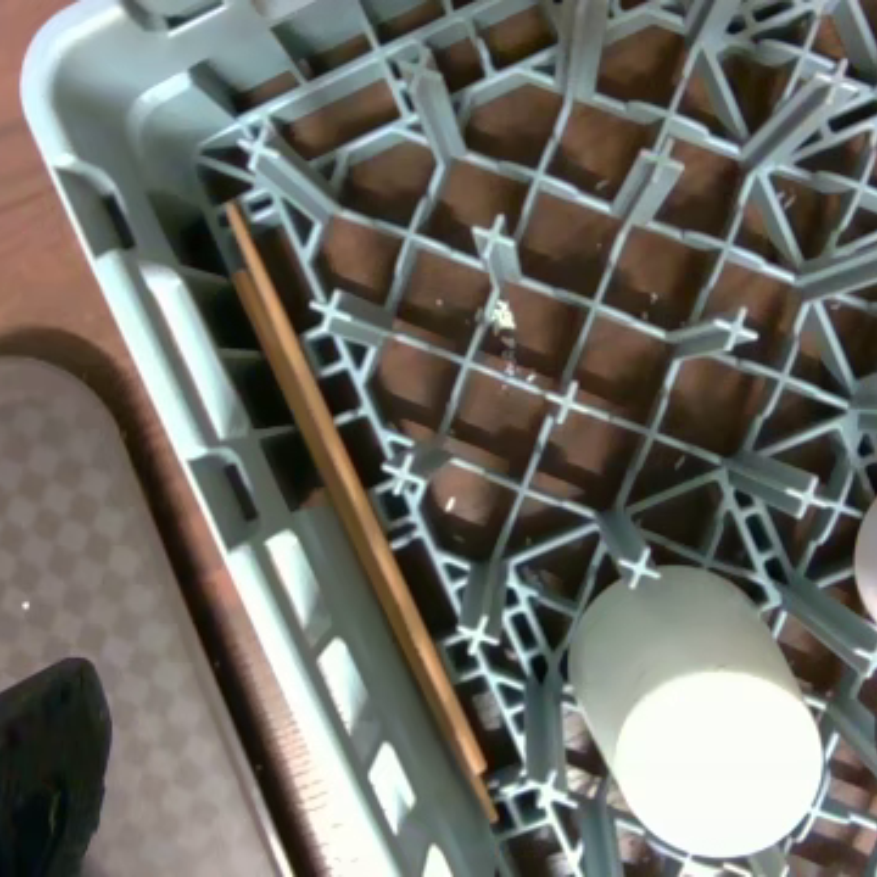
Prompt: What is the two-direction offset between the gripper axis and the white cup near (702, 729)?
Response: right: 61mm / down: 95mm

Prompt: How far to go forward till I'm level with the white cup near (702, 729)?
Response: 95mm

